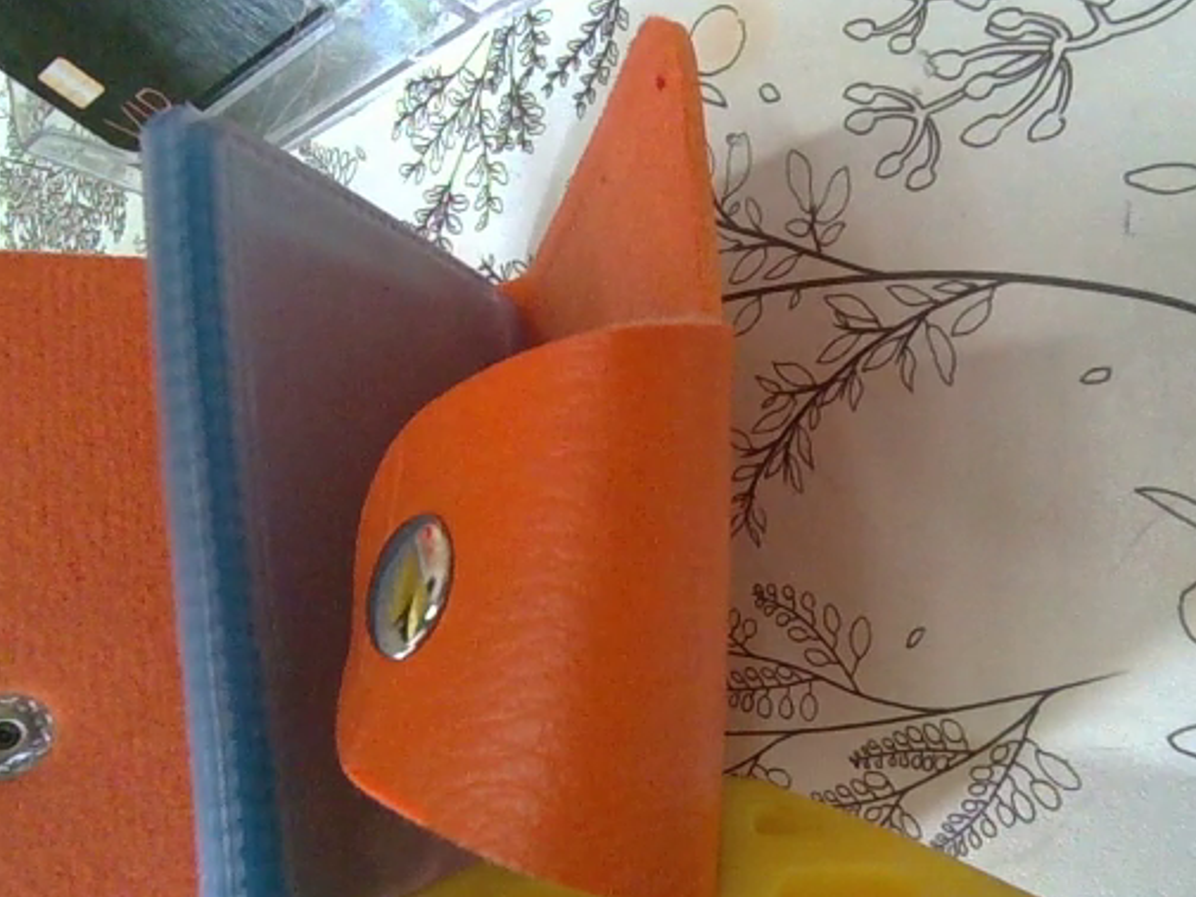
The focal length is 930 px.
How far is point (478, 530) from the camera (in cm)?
6.2
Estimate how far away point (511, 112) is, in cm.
14.1
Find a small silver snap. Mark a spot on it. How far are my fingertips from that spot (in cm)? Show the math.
Where the fingertips would meet: pixel (702, 829), depth ≈ 9.3 cm
Small silver snap: pixel (411, 577), depth ≈ 6.5 cm
Ahead = object depth - fingertip depth = 6.5 - 9.3 = -2.8 cm
Right of the fingertips ≈ -2.1 cm
Down from the fingertips ≈ -2.8 cm
Straight-line distance = √(ahead² + right² + down²) = √((-2.8)² + (-2.1)² + (-2.8)²) = 4.5 cm
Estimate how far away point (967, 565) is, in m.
0.101
